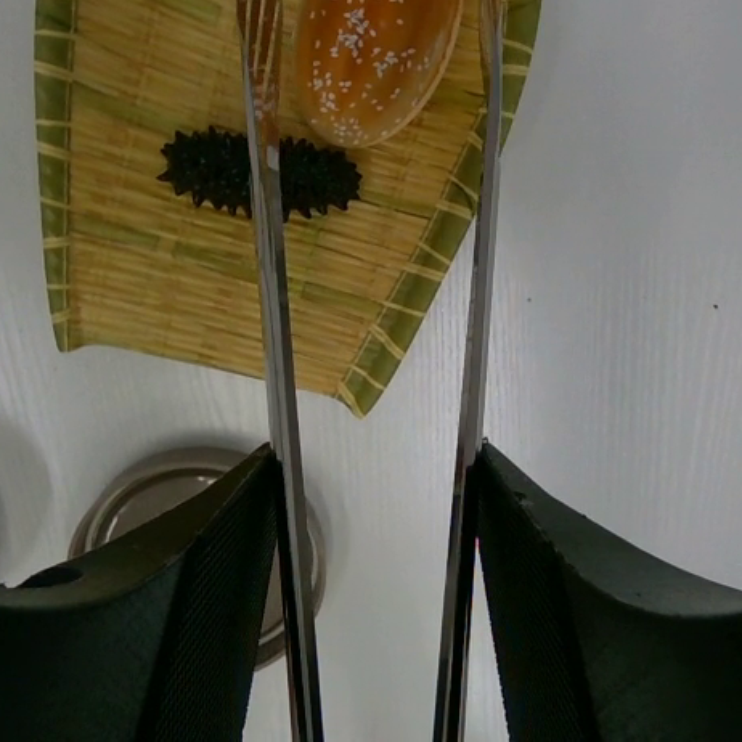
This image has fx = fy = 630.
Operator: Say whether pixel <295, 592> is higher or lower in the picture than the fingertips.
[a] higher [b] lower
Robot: b
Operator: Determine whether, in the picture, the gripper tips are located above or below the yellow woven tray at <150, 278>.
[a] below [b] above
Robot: a
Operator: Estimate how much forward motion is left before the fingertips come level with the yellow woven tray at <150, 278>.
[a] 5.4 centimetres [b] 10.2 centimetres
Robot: b
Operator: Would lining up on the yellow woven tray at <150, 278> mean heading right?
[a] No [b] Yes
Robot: a
